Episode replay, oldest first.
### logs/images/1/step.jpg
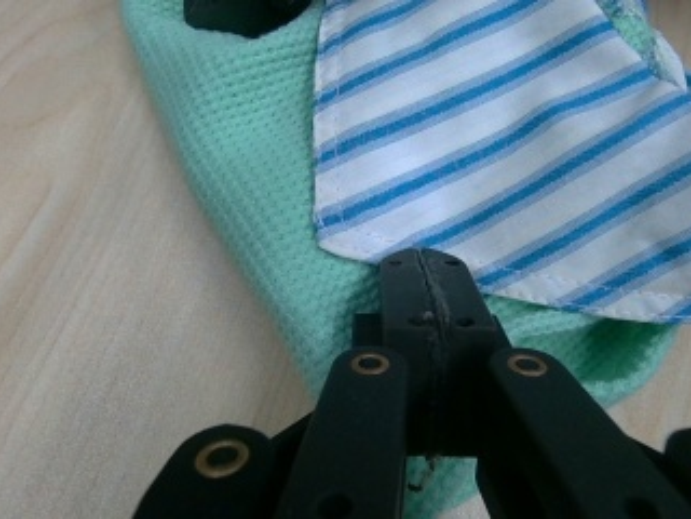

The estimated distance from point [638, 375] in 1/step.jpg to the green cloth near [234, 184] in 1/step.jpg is 0.094 m.
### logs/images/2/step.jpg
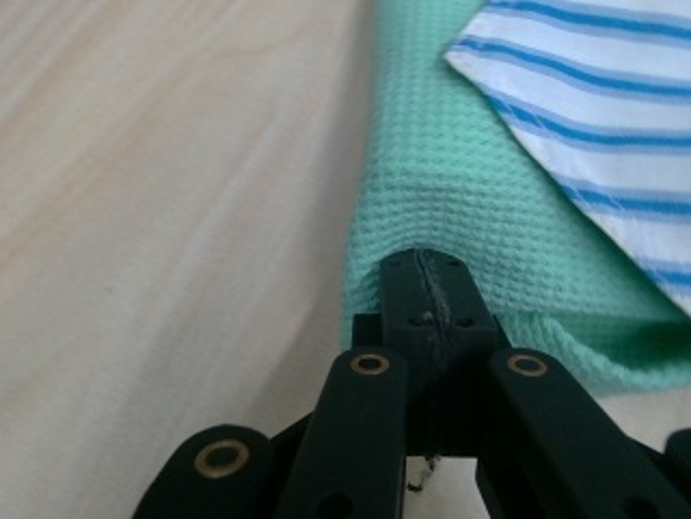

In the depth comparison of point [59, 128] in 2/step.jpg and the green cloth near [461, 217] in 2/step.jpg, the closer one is the green cloth near [461, 217] in 2/step.jpg.
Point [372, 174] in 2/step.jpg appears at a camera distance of 0.096 m.
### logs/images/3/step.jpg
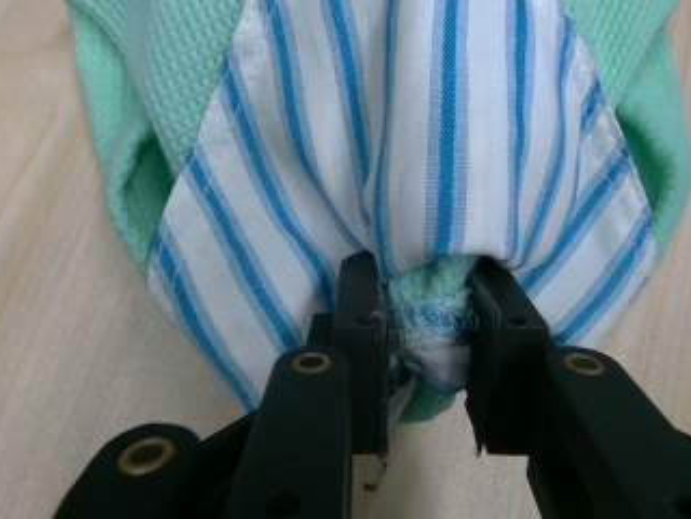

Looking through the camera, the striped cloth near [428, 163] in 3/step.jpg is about 0.078 m away.
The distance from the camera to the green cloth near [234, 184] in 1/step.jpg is 0.098 m.
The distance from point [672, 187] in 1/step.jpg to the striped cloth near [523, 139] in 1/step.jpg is 0.033 m.
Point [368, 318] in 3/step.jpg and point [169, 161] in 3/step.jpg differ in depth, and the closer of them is point [368, 318] in 3/step.jpg.
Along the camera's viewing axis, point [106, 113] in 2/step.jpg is 0.128 m out.
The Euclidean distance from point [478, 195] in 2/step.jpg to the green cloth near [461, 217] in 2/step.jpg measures 0.006 m.
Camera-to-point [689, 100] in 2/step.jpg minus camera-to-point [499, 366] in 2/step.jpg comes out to 0.040 m.
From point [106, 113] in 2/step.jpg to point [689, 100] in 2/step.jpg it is 0.149 m.
